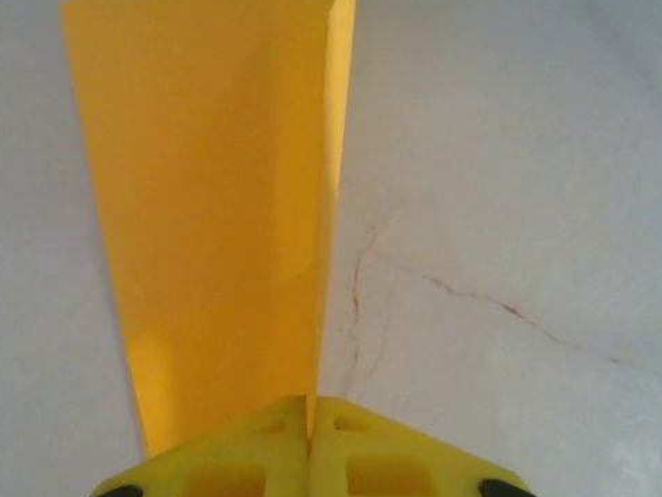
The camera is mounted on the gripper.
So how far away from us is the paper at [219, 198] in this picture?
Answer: 127 mm
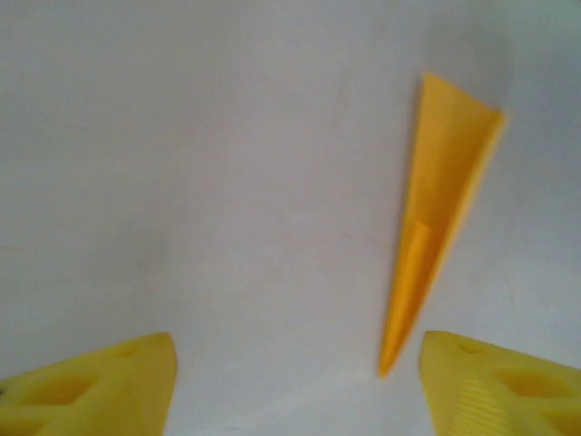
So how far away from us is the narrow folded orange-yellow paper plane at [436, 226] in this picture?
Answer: 229 mm
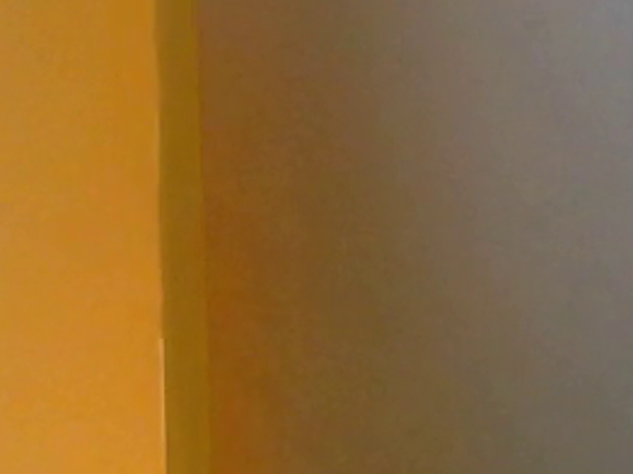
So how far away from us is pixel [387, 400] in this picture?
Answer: 97 mm
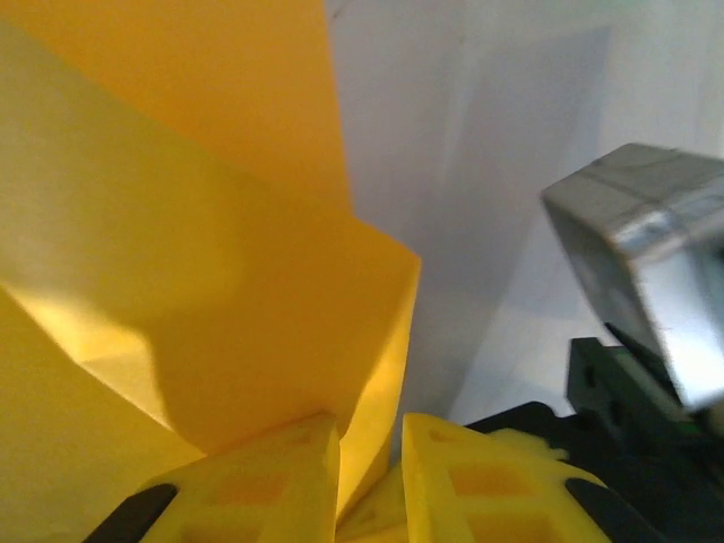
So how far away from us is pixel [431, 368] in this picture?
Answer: 142 mm
